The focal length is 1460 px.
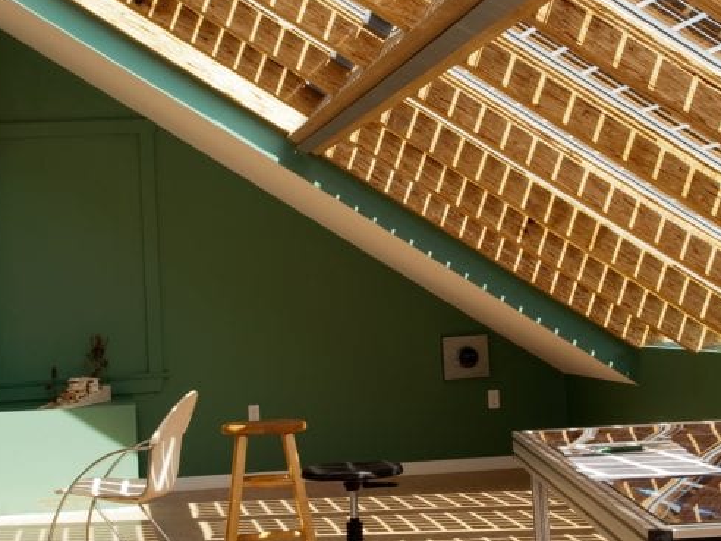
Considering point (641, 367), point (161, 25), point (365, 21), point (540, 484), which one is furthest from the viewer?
point (641, 367)

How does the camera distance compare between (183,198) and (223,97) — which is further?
(183,198)

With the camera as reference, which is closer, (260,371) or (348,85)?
(348,85)

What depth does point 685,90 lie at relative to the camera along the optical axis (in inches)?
184

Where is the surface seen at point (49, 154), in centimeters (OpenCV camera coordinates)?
(-211, -78, 980)

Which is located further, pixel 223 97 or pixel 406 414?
pixel 406 414

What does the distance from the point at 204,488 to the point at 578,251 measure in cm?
339

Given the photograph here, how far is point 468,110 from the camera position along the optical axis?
20.5 ft

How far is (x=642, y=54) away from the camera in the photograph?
4695 mm

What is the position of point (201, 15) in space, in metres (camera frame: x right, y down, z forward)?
(-0.78, -1.25, 7.08)

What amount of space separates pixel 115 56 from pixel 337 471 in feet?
12.1

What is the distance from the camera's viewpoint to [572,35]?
4.71 meters

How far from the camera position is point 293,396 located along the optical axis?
996 centimetres

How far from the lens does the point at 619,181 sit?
6254mm

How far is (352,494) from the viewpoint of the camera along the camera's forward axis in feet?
18.0

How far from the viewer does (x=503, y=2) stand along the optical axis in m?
4.37

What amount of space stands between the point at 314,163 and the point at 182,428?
2.38 meters

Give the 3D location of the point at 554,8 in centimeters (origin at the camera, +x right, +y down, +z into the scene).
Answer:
(63, -85, 470)

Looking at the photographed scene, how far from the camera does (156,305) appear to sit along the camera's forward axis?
9854 millimetres

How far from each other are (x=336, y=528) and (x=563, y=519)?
120 cm

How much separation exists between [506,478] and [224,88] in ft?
11.0

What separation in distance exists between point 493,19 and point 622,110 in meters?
1.11

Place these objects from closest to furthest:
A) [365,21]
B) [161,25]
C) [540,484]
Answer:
[540,484] < [365,21] < [161,25]
